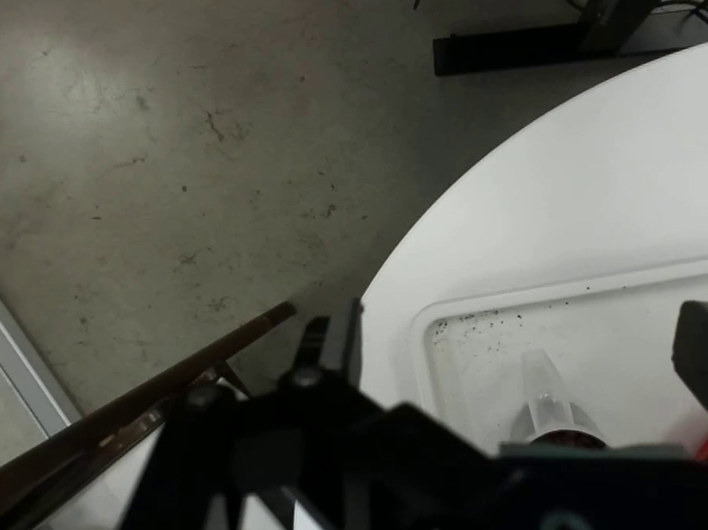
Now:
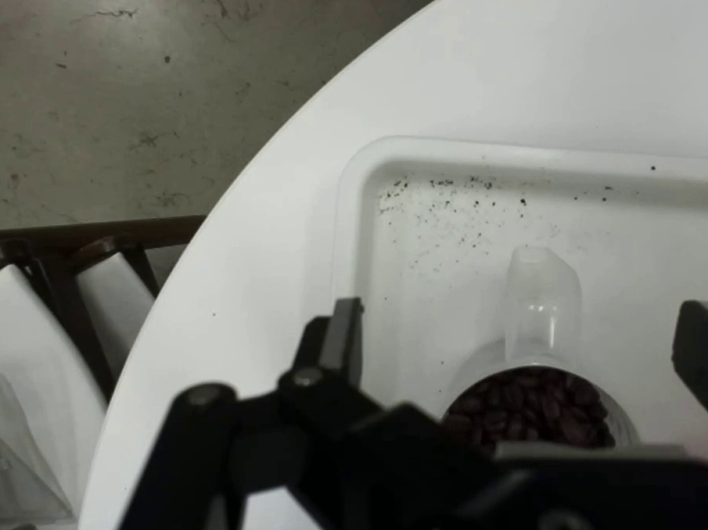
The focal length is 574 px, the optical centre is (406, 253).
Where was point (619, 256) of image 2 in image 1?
[587, 334]
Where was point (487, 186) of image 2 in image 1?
[495, 312]
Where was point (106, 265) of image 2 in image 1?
hidden
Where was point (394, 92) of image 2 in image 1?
[422, 268]
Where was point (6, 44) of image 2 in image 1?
[45, 212]
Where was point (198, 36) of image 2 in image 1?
[204, 163]
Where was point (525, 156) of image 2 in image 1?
[514, 298]
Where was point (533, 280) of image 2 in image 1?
[539, 361]
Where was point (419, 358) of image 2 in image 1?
[484, 425]
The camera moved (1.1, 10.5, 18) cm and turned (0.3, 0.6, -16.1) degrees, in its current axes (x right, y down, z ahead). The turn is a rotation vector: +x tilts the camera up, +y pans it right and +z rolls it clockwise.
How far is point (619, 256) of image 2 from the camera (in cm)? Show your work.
Match in image 1: (587, 334)
Lens distortion: small
Without the rotation = (587, 334) rotated by (-0.3, -0.6, 16.1) degrees = (551, 383)
Parallax in y = 383 - 256 = 127 px
Pixels from centre = 383 - 253 = 130 px
Depth = (focal length * move down - pixels from centre * move ahead) / parallax = (574 * 10.5 - 130 * 18) / 127 = (6027 - 2340) / 127 = 3687 / 127 = 29.0 cm
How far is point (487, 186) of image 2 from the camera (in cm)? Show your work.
Match in image 1: (495, 312)
Lens distortion: small
Without the rotation = (495, 312) rotated by (-0.3, -0.6, 16.1) degrees = (469, 336)
Parallax in y = 336 - 186 = 150 px
Pixels from centre = 336 - 253 = 83 px
Depth = (focal length * move down - pixels from centre * move ahead) / parallax = (574 * 10.5 - 83 * 18) / 150 = (6027 - 1494) / 150 = 4533 / 150 = 30.2 cm
